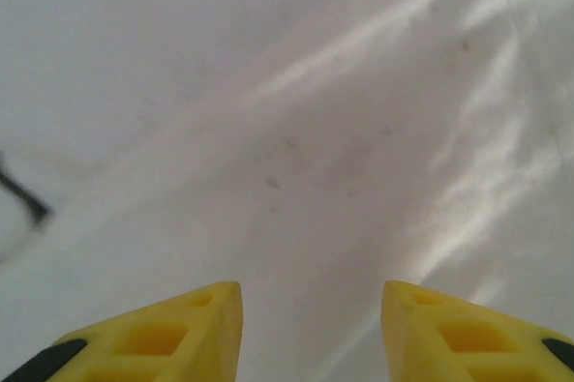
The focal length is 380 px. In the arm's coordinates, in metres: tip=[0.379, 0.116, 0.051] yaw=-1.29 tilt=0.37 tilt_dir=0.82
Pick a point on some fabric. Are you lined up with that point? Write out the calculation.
Fabric: pixel (401, 116)
Where the gripper would land: (333, 246)
Error right in the image ≈ 0.021 m
Error up in the image ≈ 0.043 m
Image right, in the arm's axes = (cos(yaw), sin(yaw)) = (cos(-1.29), sin(-1.29)) = (0.277, -0.961)
Image up, in the arm's axes = (-sin(yaw), cos(yaw)) = (0.961, 0.277)
Move = error right × image right + error up × image up = 0.021 × (0.277, -0.961) + 0.043 × (0.961, 0.277) = (0.047, -0.008) m
New position = tip + move = (0.379, 0.116) + (0.047, -0.008) = (0.426, 0.108) m
Length of the move = √(0.047² + (-0.008)²) = 0.048 m
Lined up (within 0.02 m)? 0.048 ≥ 0.02, so no
